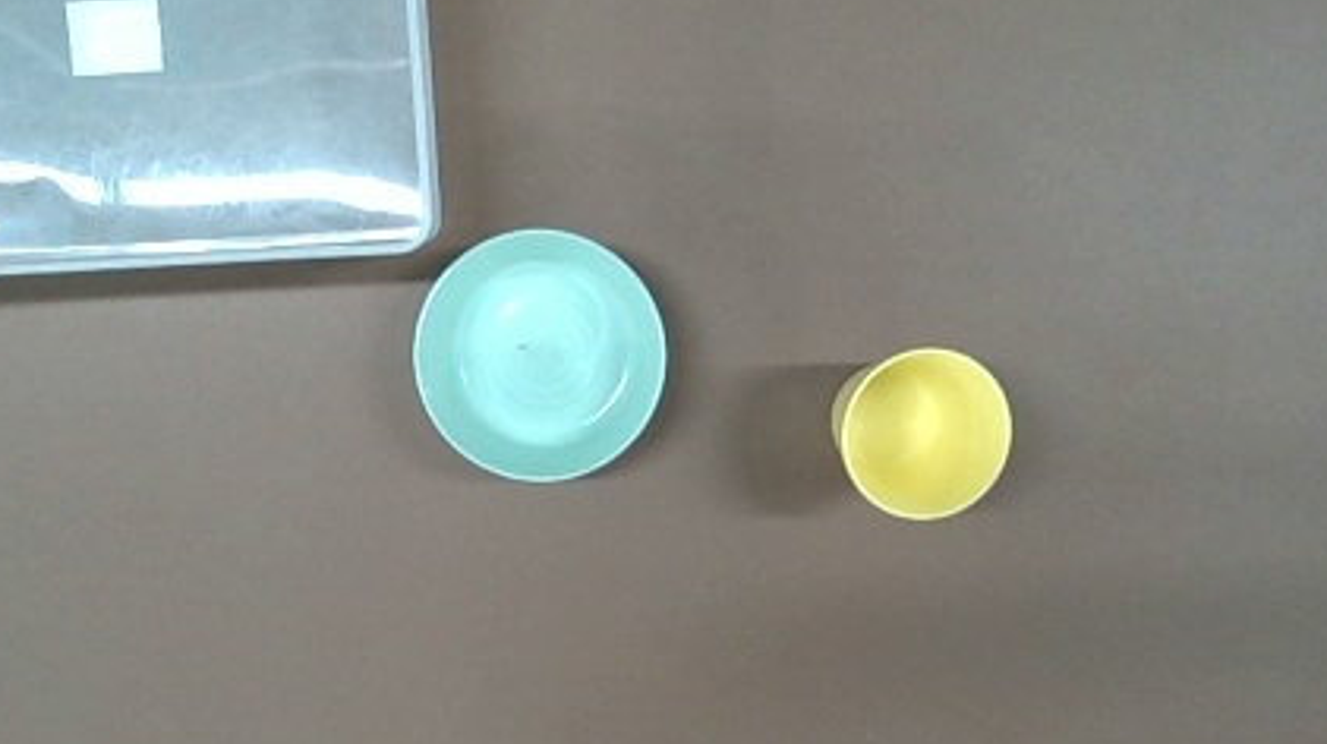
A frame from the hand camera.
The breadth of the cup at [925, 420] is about 76 millimetres.
